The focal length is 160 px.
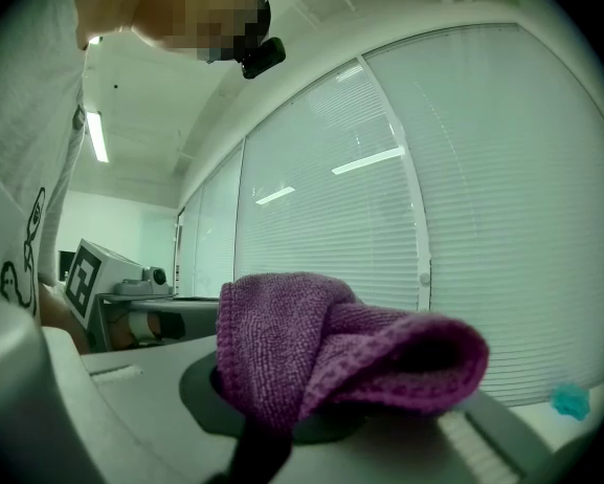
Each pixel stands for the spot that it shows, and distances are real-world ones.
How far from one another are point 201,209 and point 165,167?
2460mm

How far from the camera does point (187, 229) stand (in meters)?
2.26

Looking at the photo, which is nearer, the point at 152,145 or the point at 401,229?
the point at 401,229

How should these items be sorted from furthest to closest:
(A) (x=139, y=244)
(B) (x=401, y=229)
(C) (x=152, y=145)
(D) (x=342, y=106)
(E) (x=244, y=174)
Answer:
1. (A) (x=139, y=244)
2. (C) (x=152, y=145)
3. (E) (x=244, y=174)
4. (D) (x=342, y=106)
5. (B) (x=401, y=229)

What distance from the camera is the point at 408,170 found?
1.566ft

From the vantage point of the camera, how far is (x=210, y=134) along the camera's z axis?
2.11m

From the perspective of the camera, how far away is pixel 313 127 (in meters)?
0.78

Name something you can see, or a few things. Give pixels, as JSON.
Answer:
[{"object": "cloth", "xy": [321, 344]}]

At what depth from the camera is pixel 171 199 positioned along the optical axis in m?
3.10

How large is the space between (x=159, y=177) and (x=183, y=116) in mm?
2042

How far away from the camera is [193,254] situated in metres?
1.90

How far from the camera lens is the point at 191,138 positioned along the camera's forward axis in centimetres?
223.8

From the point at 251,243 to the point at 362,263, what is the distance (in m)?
0.71

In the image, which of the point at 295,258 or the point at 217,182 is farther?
the point at 217,182

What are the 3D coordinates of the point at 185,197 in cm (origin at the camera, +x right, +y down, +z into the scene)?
(-229.4, -91.0, 262.9)

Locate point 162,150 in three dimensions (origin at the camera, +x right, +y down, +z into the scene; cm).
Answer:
(-276.0, -190.1, 225.0)

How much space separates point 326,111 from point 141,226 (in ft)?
13.56

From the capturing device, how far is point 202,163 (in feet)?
6.87
